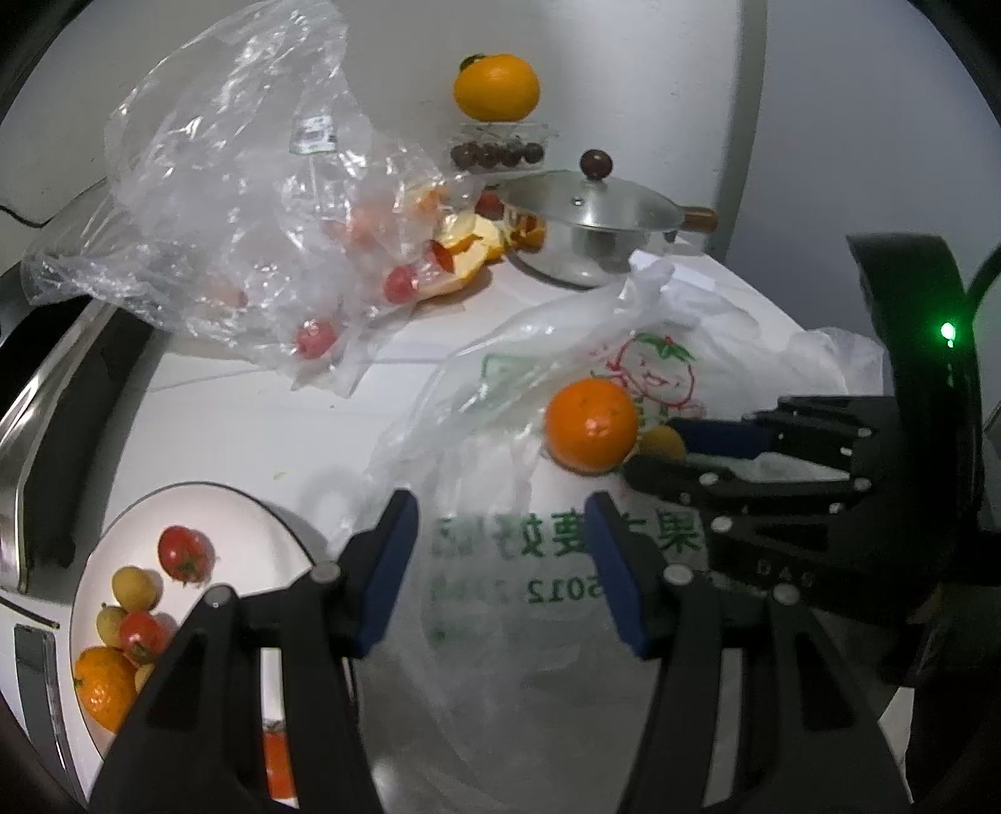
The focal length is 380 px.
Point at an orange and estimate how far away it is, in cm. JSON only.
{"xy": [592, 425], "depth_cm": 16.2}
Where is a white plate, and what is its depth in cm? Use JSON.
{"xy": [258, 555], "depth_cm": 13.2}
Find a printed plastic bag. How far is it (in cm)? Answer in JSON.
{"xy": [505, 696], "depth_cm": 11.4}
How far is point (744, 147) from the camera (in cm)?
55.0
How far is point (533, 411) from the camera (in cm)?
19.3
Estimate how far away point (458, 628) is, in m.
0.133
